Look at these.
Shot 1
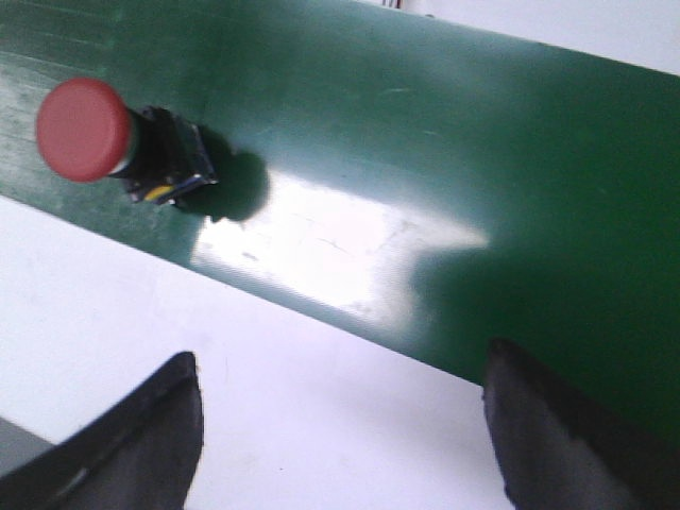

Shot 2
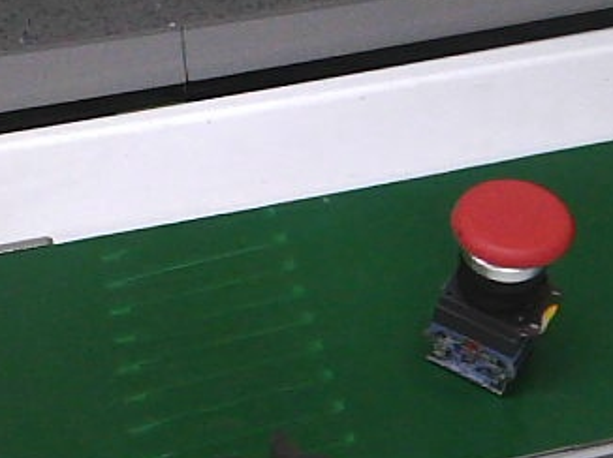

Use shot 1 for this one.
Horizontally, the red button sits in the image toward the left.
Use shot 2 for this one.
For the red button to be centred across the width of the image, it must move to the left.
